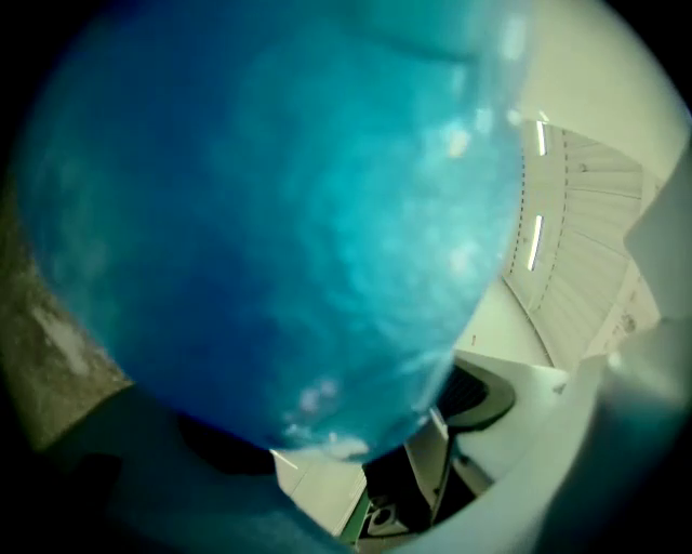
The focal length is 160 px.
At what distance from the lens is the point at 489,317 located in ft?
9.395

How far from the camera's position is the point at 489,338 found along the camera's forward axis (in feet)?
8.094
